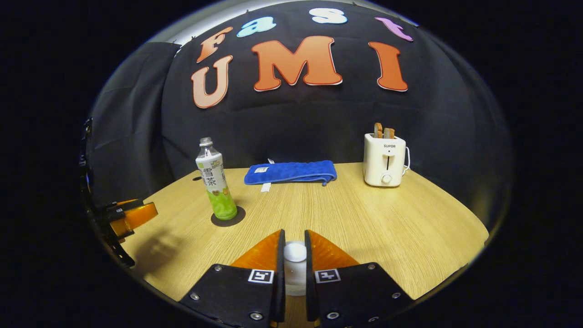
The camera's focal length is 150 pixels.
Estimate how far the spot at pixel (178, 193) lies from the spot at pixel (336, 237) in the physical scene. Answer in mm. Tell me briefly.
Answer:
Best guess: 634 millimeters.
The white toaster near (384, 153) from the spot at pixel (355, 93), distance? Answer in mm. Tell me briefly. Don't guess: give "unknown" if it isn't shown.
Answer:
Looks like 360 millimeters.
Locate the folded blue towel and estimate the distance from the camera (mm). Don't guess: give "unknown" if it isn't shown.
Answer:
(291, 172), 565 millimeters
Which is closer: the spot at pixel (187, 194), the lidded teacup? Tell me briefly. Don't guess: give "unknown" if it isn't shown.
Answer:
unknown
